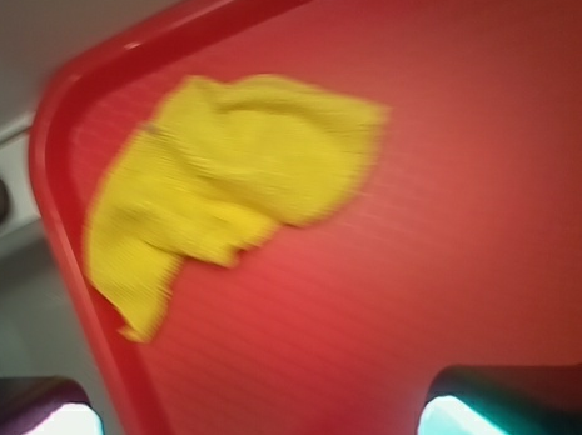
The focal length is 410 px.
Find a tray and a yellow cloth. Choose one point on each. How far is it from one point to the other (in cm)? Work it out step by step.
Tray: at (498, 238), depth: about 19.1 cm
Yellow cloth: at (234, 160), depth: about 19.0 cm
Offset across the image: about 13.0 cm
Depth offset = 19.1 - 19.0 = 0.1 cm
Distance = sqrt(offset across the image^2 + depth offset^2) = sqrt(13.0^2 + 0.1^2) = 13.0 cm
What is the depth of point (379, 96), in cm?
19.8
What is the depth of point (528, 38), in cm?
18.5
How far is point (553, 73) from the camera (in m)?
0.183
